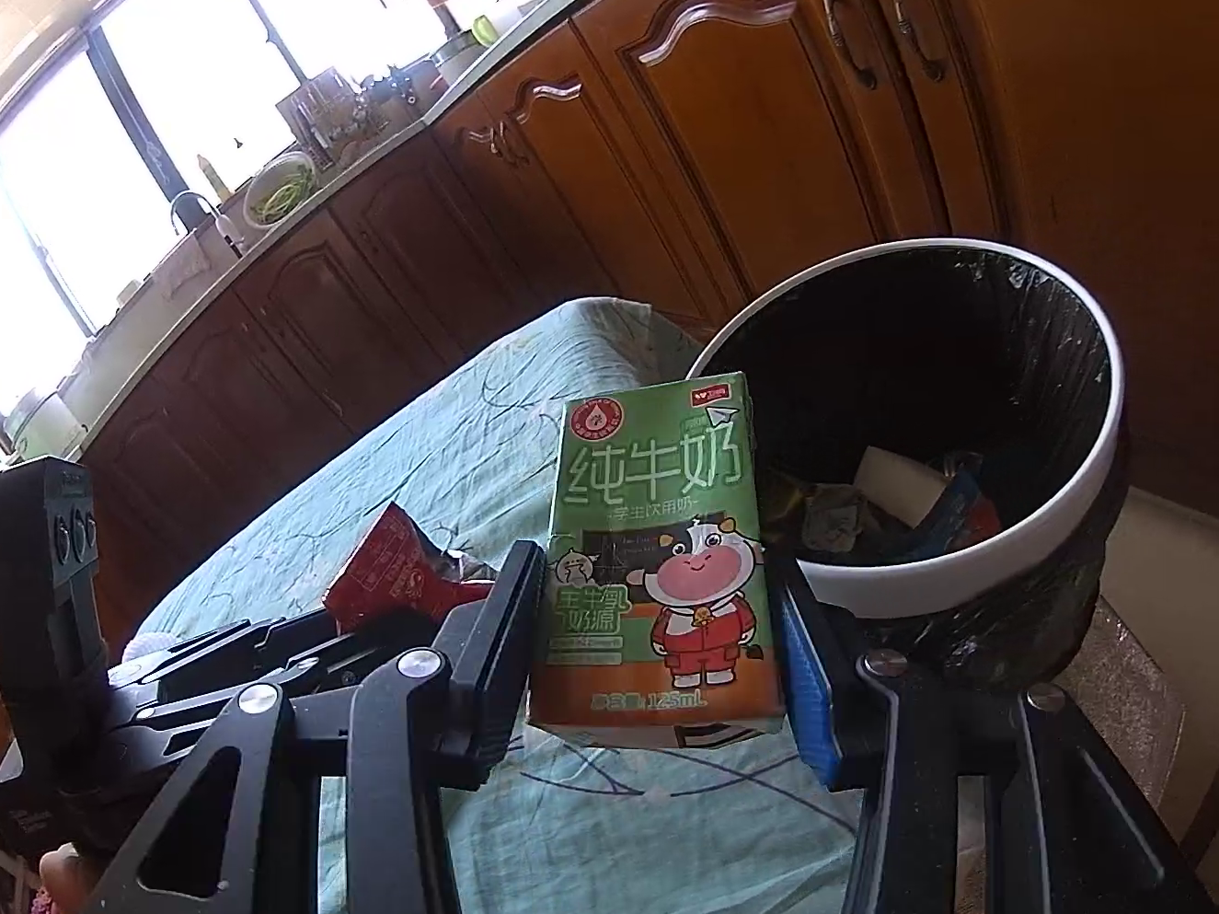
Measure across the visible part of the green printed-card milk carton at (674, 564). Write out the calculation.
True size ~ 4.2 cm
Endpoints: (547, 579), (761, 555)
Size in the image = sqrt((761 - 547)**2 + (579 - 555)**2) = 215 px
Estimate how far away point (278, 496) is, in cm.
139.3
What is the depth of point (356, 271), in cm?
137.8
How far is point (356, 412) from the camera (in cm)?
147.8
